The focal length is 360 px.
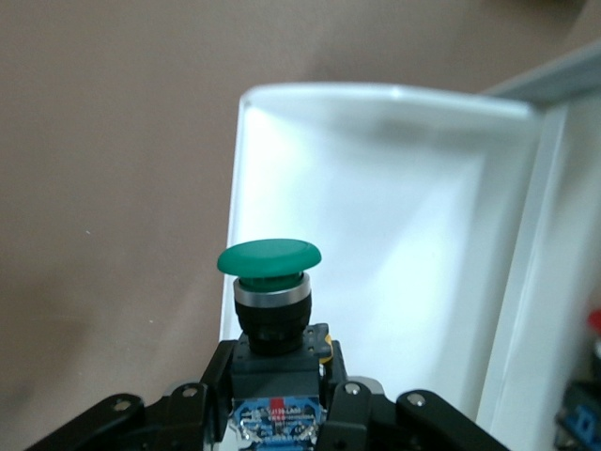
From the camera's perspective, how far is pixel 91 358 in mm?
340

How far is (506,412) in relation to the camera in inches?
9.06

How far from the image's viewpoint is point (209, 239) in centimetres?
32.0

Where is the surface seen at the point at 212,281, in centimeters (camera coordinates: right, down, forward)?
(-8.1, 4.9, 32.8)

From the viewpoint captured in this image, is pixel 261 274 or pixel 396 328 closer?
pixel 261 274

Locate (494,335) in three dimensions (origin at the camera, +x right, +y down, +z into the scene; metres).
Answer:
(0.143, 0.081, 0.269)

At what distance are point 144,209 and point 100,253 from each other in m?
0.058

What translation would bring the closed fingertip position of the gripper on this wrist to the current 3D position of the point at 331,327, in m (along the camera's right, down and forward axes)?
(0.034, 0.021, 0.130)

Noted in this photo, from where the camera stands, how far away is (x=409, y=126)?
255 millimetres

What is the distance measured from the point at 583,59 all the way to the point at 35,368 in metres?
0.475

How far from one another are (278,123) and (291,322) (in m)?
0.156

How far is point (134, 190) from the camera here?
12.19 inches

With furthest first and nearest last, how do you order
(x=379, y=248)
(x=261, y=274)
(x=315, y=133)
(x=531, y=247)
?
(x=379, y=248), (x=315, y=133), (x=531, y=247), (x=261, y=274)

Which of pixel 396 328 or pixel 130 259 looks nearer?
pixel 396 328

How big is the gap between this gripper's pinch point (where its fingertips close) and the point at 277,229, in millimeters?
121

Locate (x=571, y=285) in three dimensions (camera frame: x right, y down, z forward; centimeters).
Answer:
(14.6, 3.2, 19.5)

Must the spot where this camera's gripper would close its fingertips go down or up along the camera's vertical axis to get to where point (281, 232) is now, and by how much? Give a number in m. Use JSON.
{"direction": "up", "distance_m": 0.056}

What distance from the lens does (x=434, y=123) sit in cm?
25.3

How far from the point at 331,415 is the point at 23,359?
37.0cm

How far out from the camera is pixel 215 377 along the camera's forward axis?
0.128 meters

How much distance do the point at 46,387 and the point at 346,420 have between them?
14.68 inches

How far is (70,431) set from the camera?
0.097 metres

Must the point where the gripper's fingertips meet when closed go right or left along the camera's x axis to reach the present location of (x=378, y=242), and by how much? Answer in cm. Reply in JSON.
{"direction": "right", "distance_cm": 6.9}

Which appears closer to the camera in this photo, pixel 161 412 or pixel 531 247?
pixel 161 412

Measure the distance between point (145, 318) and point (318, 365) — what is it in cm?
24.9

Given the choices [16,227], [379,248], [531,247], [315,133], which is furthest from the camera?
[16,227]

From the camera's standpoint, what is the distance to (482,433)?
9.3cm
